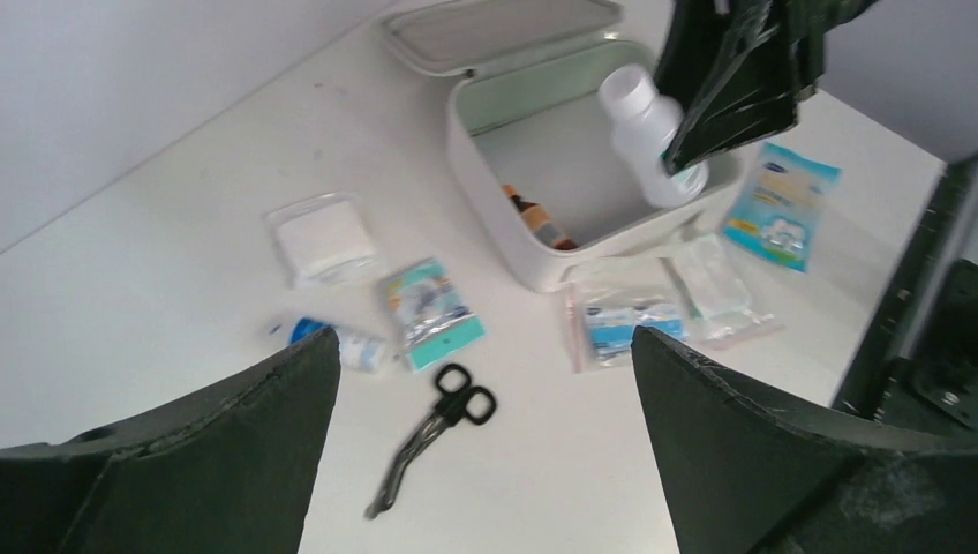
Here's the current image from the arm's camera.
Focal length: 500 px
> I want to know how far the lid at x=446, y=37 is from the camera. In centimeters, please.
55.9 centimeters
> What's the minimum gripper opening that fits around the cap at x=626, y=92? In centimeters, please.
3.2 centimeters
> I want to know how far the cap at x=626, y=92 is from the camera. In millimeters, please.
290 millimeters
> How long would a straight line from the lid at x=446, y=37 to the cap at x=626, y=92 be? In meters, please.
0.340 meters
